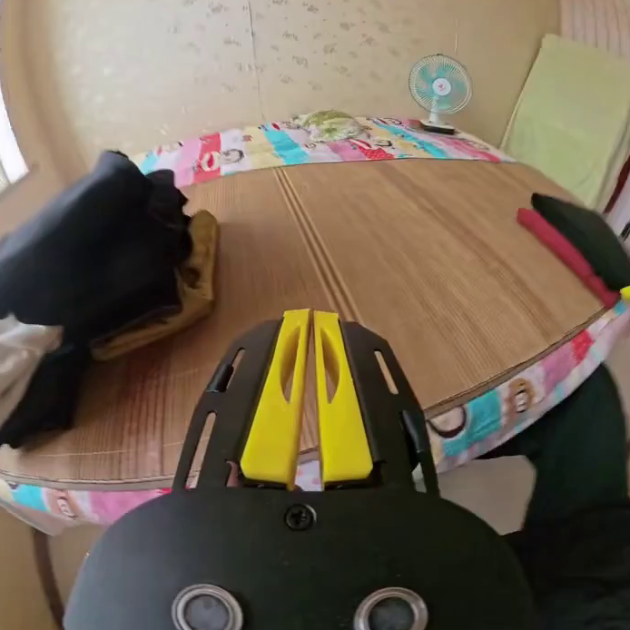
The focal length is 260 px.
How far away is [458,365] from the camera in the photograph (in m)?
0.340

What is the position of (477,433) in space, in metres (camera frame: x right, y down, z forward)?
(0.232, 0.166, 0.297)

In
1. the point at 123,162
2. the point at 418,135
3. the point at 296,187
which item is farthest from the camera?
the point at 418,135

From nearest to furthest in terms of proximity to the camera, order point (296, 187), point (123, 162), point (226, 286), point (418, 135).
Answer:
point (123, 162), point (226, 286), point (296, 187), point (418, 135)

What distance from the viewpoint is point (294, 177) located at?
2.412ft

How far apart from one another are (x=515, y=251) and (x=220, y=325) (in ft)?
2.218

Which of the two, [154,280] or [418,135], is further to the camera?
[418,135]

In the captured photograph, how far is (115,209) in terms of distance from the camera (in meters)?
0.256

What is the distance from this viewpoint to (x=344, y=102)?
1.227 m

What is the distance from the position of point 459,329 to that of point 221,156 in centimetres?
108.9

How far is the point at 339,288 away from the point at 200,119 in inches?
58.11

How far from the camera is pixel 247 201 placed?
64.9 centimetres

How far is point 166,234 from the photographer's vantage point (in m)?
0.322

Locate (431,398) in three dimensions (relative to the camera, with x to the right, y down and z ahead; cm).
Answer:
(15.7, 11.2, 31.4)

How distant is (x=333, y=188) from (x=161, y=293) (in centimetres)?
54.8

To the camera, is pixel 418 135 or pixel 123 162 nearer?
pixel 123 162

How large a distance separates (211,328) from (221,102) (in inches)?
57.55

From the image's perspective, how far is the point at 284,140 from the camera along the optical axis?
1.018 metres

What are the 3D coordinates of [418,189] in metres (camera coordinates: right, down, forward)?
(0.306, -0.375, 0.678)

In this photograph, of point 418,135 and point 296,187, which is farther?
point 418,135

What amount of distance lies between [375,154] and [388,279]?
70.2 cm

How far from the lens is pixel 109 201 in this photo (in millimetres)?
246

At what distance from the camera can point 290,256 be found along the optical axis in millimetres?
496
